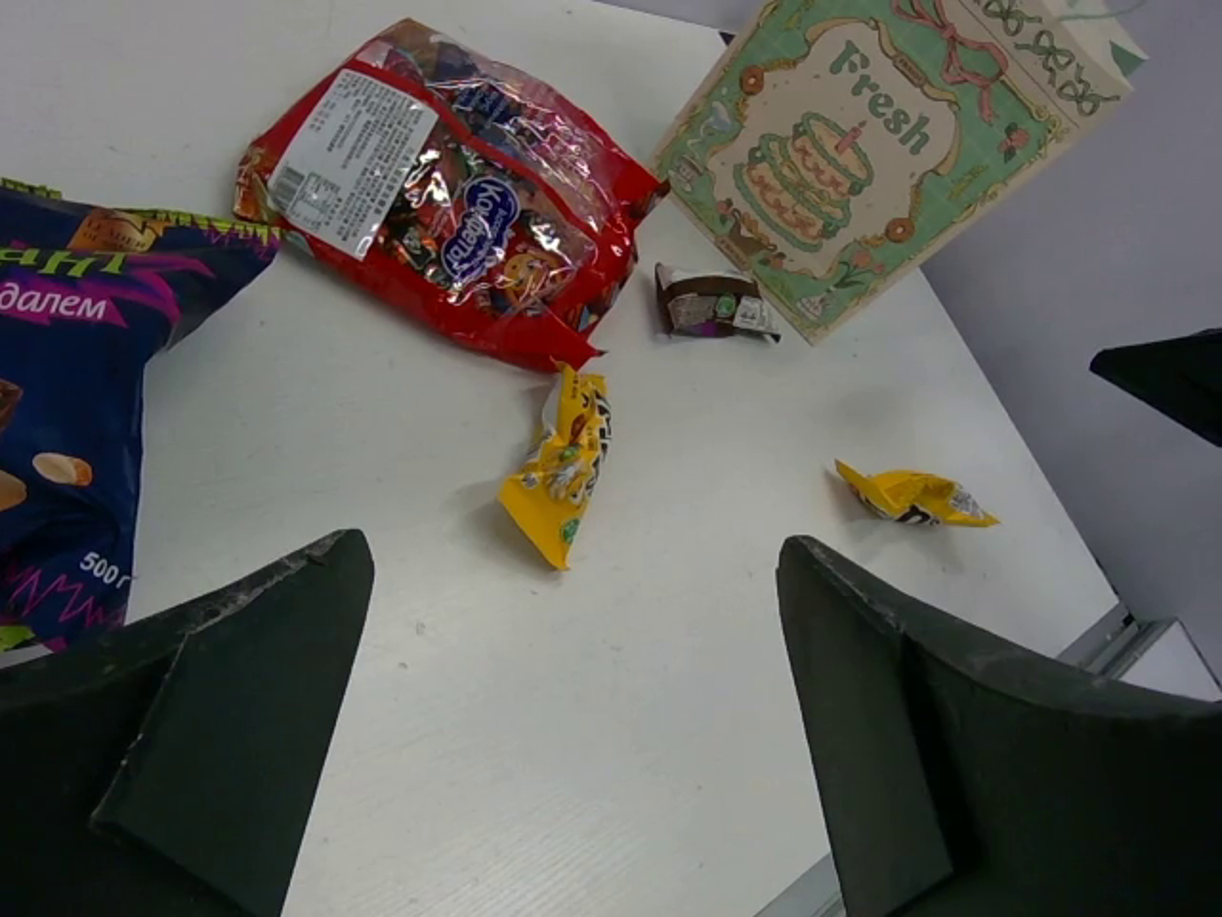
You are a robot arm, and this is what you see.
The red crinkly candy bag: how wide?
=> 21.3 centimetres.
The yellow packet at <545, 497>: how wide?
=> 3.9 centimetres.
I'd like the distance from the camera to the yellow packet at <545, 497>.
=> 40.3 centimetres.
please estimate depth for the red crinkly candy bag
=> 43.0 centimetres.
